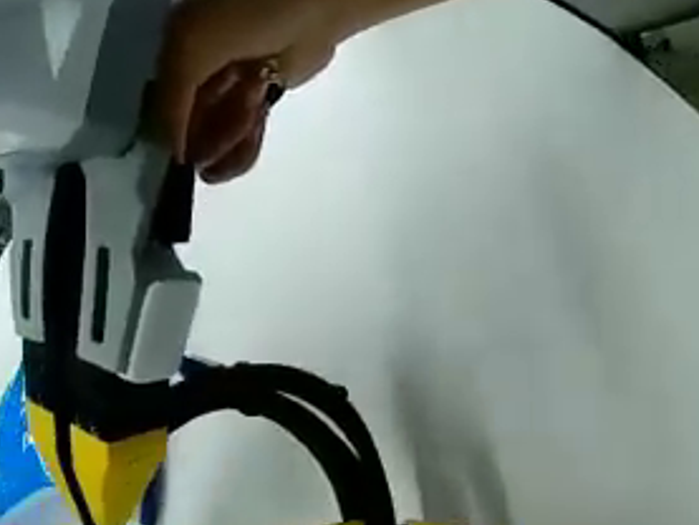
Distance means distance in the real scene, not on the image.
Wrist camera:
**Now find how far pixel (x=41, y=513) is from pixel (x=248, y=347). Roughly is fine. Tell me briefly.**
14 centimeters or so.

**distance from camera to pixel (x=301, y=71)? Roughly is fine. Tell me briefly.**
Looks like 18 centimeters.

**Guess how far pixel (x=41, y=513) is from the lens. Roughly is fine. Tell me briefly.**
Around 21 centimeters.

**Please report the distance between the lens and pixel (x=205, y=314). Roughly is fine. Tell me briefly.**
Estimated at 31 centimeters.

**Tell me the distance from the viewpoint to pixel (x=412, y=137). Roughly is fine. Tell me briefly.**
30 centimeters, roughly.

